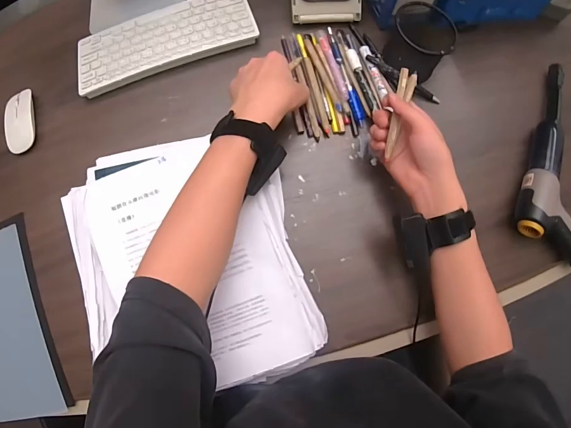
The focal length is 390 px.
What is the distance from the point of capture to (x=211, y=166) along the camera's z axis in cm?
37.7

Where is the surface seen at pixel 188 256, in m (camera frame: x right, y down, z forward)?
(-0.085, 0.037, 0.334)

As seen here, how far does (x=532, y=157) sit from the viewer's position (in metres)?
0.505

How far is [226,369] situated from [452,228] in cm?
30.9

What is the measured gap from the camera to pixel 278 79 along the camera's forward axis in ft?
1.422

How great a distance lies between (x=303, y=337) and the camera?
17.51 inches

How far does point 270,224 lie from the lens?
467 mm

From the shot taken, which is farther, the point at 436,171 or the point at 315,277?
the point at 315,277

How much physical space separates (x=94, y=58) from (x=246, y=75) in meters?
0.271

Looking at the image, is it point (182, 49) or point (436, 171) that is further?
point (182, 49)

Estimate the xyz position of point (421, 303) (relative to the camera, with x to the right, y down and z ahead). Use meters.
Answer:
(0.169, 0.109, 0.455)

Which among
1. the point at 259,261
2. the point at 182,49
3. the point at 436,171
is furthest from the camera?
the point at 182,49

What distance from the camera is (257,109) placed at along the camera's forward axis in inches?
15.91

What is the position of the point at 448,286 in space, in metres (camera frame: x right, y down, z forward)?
(0.182, 0.079, 0.402)

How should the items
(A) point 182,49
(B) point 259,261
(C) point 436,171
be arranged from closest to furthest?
(C) point 436,171, (B) point 259,261, (A) point 182,49

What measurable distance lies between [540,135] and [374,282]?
13.88 inches

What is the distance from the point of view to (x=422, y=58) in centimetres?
52.9

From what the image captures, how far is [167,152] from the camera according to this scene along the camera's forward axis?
0.488 metres

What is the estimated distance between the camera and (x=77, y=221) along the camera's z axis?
0.485 metres

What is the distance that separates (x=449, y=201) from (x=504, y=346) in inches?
7.32

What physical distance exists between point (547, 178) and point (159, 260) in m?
0.512

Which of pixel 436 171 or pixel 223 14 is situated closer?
pixel 436 171

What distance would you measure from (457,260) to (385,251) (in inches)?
4.96
